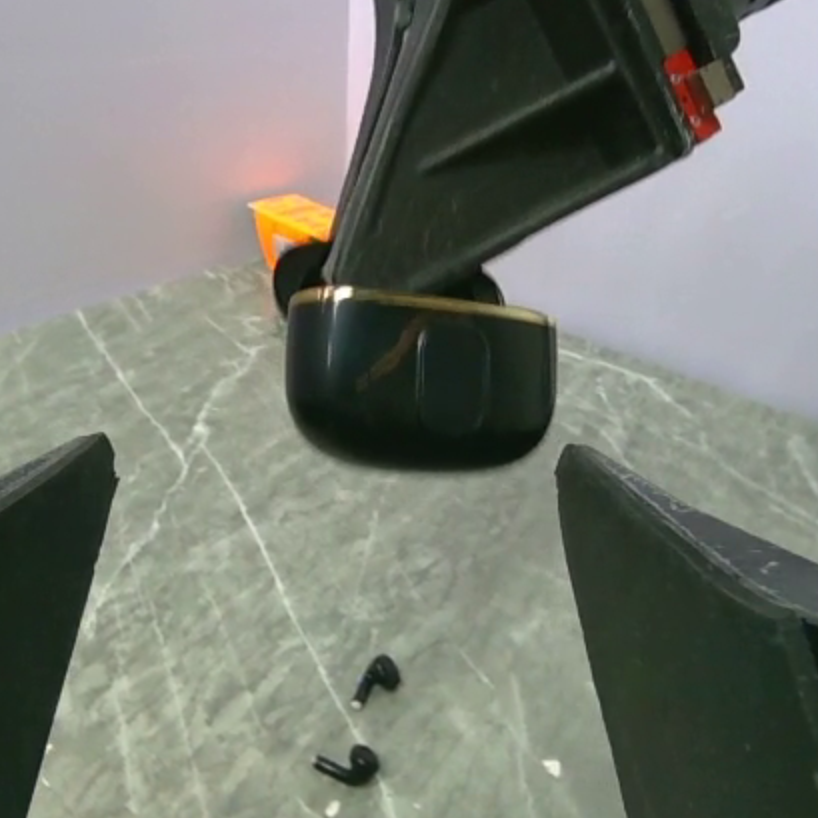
### From fingertips to the tiny black earbud near (365,767), what's the distance? In centimetres, please. Round it.
Around 27cm

